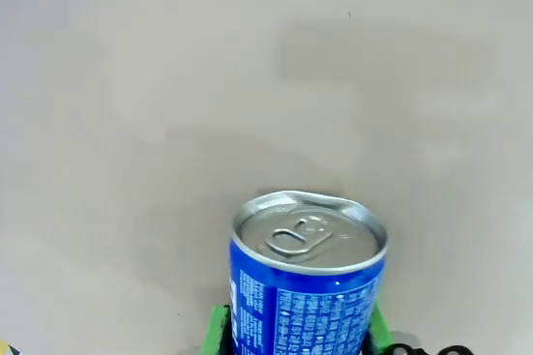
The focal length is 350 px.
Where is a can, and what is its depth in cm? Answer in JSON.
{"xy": [309, 250], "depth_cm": 10.2}
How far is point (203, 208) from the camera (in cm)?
14.4
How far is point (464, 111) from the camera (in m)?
0.121
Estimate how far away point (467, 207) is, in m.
0.141
